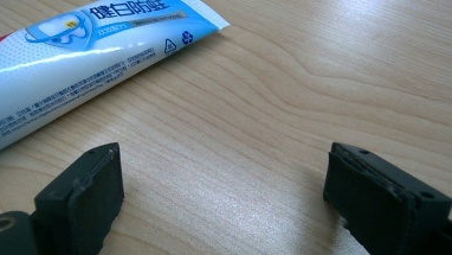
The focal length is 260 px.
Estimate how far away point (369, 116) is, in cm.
12.1
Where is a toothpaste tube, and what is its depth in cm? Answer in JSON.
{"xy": [32, 74], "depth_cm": 10.0}
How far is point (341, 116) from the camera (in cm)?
12.1
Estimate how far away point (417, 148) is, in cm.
11.2
